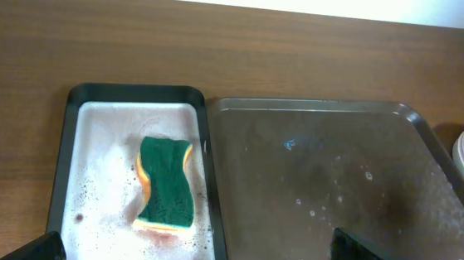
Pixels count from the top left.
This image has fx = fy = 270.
> Advance the TCP 40 cm along its approach direction: would it remain short of the sponge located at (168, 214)?
[1] Yes
[2] No
2
> Need the left-right offset of the sponge wrt the fingertips.
[1] left 3.5 cm
[2] right 3.5 cm
1
